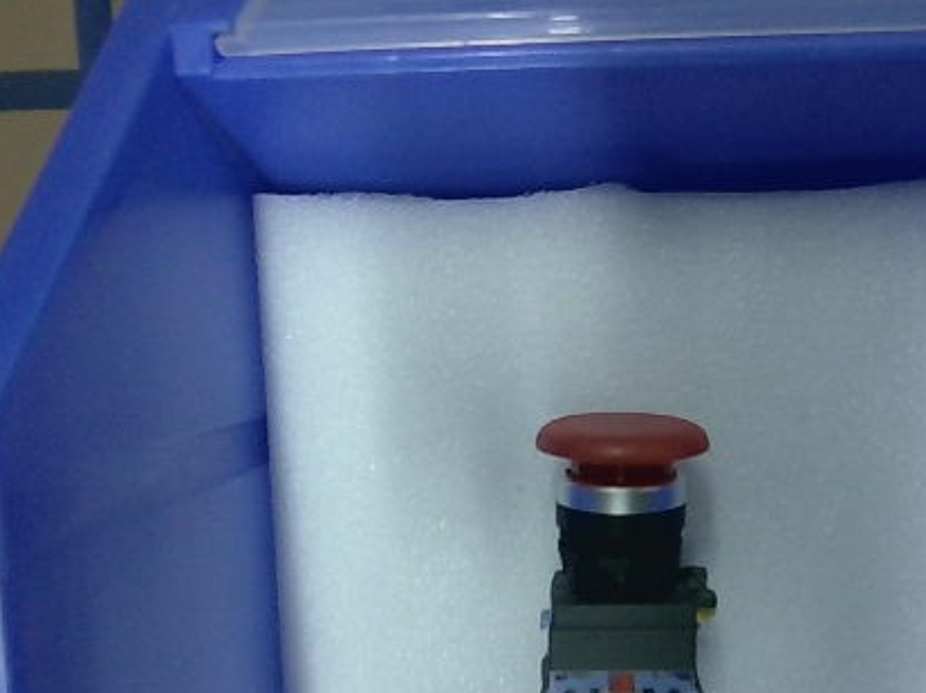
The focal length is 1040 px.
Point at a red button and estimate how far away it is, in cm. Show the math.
Position in the image: (613, 447)
Endpoints: (541, 449), (707, 449)
Span in the image = 707 - 541 = 166 px
Actual span ~ 3.6 cm
Depth = focal length * actual span / span in the image = 1040 * 3.6 / 166 = 22.6 cm
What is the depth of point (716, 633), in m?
0.26
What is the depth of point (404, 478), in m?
0.25
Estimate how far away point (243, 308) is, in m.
0.24
